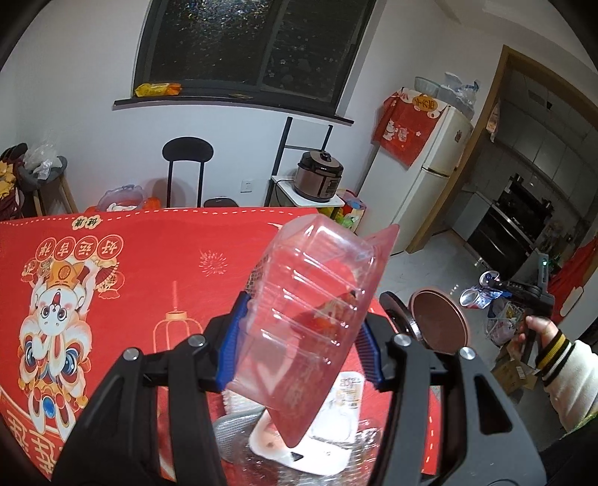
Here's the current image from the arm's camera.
**Question:** The point at 419,283 is how far from the point at 452,282 (feet)? A rough figure will do.
**Answer:** ~2 ft

**Question:** In this image, which is closer: the point at 452,282 or the point at 474,128?
**Answer:** The point at 474,128, by the look of it.

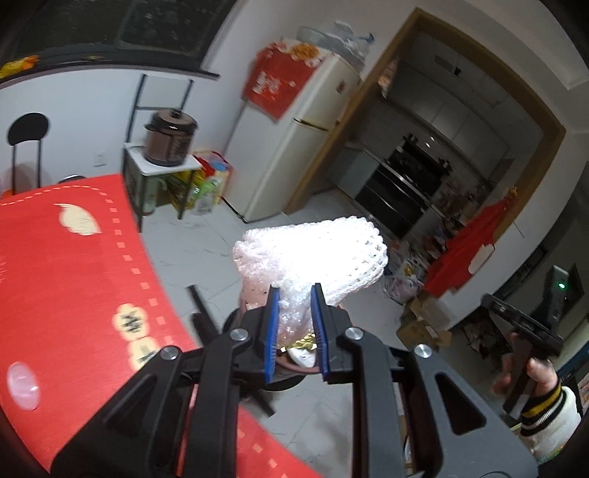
**Question:** The point at 406,126 is how far from the point at 391,73 (feet)? A rough figure will do.
**Answer:** ~6 ft

**Question:** In this image, which is closer: the point at 270,423 or the point at 189,395?
**Answer:** The point at 189,395, by the look of it.

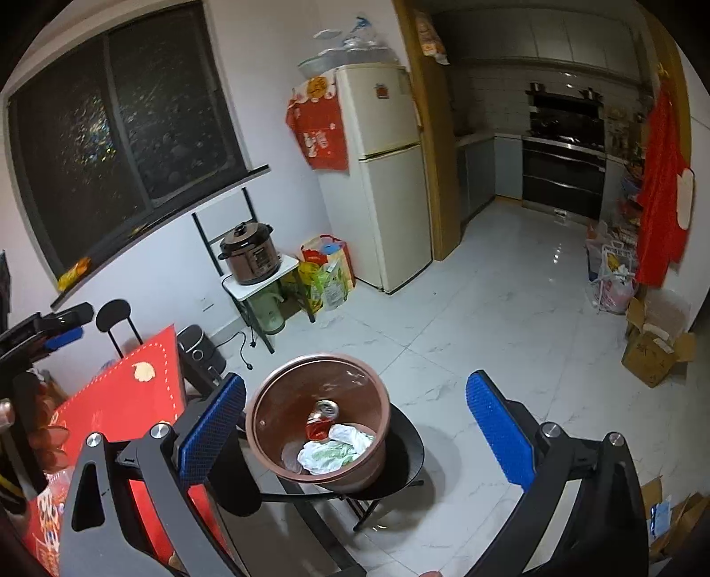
**Question:** The point at 512,389 is how far from the point at 515,128 (feet)? A rough figure will do.
**Answer:** ~9 ft

**Question:** In this image, which is closer: the point at 309,101 or the point at 537,273?
**Answer:** The point at 309,101, by the look of it.

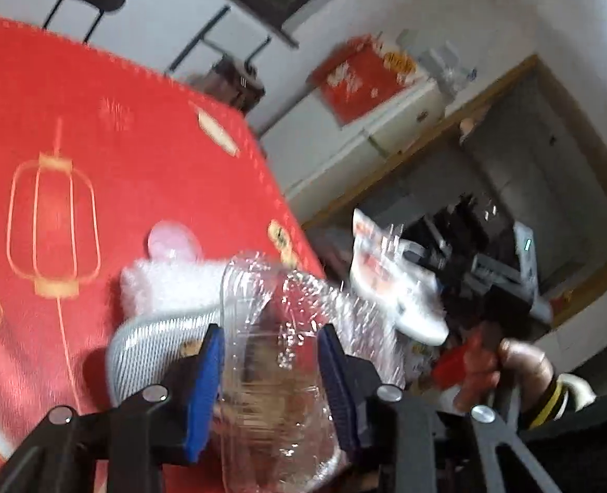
**Question:** The point at 447,146 is how far from the point at 278,245 (feet)? A rough figure will do.
**Answer:** ~13 ft

**Question:** In this image, which is closer: the point at 169,477 or the point at 279,79?
**Answer:** The point at 169,477, by the look of it.

